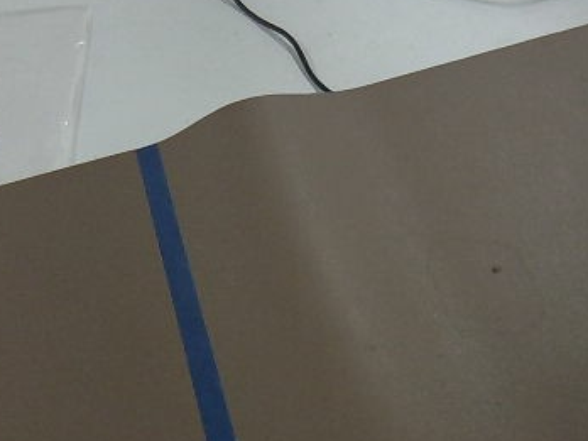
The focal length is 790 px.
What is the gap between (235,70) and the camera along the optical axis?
54.5 centimetres

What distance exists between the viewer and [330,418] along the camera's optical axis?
277 mm

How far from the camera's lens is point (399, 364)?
0.940 ft

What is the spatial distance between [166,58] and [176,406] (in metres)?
0.329

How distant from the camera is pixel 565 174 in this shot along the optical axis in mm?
331

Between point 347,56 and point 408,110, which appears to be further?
point 347,56

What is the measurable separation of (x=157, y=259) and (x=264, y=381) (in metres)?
0.073

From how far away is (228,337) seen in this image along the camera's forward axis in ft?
0.987

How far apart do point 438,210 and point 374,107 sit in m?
0.066

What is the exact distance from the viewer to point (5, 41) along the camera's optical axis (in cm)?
58.3

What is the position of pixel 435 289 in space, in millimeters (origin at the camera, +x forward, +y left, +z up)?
(304, -55, -27)

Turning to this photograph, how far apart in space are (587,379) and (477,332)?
0.043m

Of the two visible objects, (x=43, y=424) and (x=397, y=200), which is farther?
(x=397, y=200)

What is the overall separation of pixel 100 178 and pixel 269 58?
8.86 inches

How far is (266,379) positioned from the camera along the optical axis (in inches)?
11.38

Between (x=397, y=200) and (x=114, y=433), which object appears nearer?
(x=114, y=433)

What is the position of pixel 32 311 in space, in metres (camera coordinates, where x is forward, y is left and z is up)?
(0.318, 0.103, -0.036)

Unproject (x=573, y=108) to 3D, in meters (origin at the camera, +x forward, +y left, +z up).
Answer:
(0.353, -0.128, 0.051)

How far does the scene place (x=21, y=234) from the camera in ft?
1.124

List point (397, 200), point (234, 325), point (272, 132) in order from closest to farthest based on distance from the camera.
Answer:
point (234, 325), point (397, 200), point (272, 132)

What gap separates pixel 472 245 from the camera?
0.314 metres

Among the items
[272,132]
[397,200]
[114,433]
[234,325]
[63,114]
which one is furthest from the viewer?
[63,114]
